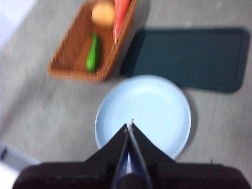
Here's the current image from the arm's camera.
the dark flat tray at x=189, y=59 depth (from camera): 16 inches.
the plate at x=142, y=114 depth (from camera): 15 inches.
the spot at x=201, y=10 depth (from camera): 18 inches.
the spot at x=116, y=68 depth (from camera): 18 inches.
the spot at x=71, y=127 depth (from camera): 17 inches.
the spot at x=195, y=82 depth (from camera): 14 inches.
